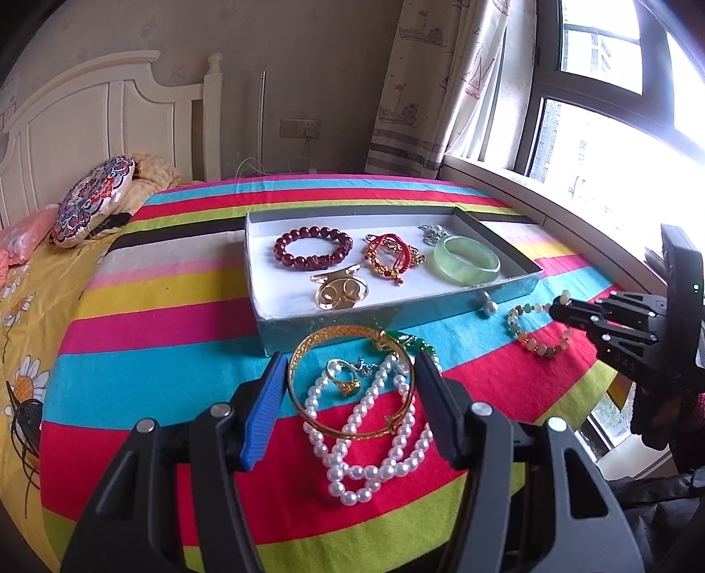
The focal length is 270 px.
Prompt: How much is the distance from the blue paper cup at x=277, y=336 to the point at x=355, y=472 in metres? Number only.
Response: Blue paper cup not visible

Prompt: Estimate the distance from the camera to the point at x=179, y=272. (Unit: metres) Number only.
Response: 0.228

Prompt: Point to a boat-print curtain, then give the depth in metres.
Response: x=435, y=83, 0.718 m

